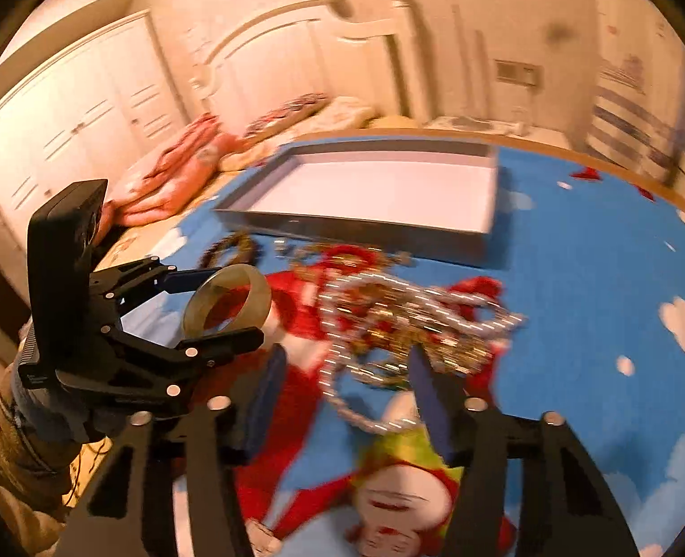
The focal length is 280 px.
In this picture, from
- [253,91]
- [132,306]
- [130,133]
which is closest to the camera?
[132,306]

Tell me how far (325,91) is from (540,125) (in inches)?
36.67

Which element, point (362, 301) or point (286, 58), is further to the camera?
point (286, 58)

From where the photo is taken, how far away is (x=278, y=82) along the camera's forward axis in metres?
1.13

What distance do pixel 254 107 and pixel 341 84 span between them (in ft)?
2.06

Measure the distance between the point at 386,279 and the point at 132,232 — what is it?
1.34 metres

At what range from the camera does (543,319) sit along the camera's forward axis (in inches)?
5.57

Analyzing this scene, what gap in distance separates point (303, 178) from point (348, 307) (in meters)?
0.25

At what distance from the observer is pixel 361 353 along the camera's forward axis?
0.540 feet

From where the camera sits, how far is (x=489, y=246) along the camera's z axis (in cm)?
19.6

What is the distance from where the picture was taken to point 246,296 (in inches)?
8.97

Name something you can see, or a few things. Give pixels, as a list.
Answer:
- pearl strand (329, 383)

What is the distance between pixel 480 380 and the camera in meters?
0.13

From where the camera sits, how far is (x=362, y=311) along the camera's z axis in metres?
0.18

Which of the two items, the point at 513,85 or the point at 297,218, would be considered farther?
the point at 513,85

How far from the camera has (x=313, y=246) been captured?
9.58 inches

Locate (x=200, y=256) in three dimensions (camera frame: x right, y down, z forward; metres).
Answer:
(-0.169, -0.026, 0.296)

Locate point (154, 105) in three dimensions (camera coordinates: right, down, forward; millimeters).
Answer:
(-1514, -1396, 1506)
